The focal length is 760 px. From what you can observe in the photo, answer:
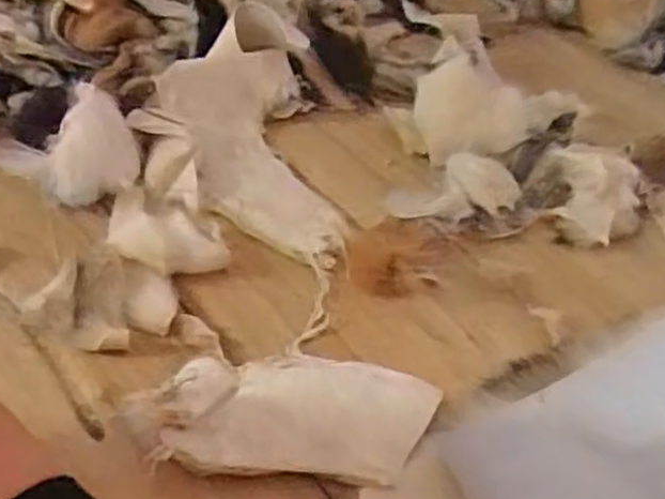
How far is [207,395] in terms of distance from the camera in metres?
0.445

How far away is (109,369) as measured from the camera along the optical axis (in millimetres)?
474

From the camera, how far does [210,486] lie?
1.404 feet

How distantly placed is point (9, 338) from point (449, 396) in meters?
0.283

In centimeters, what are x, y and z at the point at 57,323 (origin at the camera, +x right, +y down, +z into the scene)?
(-17.3, 4.7, 48.2)

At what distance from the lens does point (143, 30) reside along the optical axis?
0.722 m

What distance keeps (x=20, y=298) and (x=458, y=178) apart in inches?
13.22

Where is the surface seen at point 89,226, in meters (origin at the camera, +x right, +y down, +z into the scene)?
(-0.182, -0.017, 0.571)

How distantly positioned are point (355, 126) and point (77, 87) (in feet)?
0.785

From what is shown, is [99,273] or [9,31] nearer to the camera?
[99,273]

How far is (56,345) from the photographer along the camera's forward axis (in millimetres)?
479

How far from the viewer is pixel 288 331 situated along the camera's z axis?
50.7 centimetres

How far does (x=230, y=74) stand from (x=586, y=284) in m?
0.346

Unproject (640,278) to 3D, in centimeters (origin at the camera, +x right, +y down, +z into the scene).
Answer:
(24.1, 2.3, 58.5)

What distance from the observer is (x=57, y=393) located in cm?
46.6

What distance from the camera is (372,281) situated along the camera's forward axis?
54.1 cm

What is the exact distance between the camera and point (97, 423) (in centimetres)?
45.2

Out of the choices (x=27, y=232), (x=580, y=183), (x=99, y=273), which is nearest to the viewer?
(x=99, y=273)

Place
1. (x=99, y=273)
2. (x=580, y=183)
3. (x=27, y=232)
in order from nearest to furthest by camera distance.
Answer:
(x=99, y=273), (x=27, y=232), (x=580, y=183)

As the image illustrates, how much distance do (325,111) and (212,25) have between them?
0.422ft

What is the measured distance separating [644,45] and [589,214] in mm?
311

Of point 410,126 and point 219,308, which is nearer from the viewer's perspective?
point 219,308
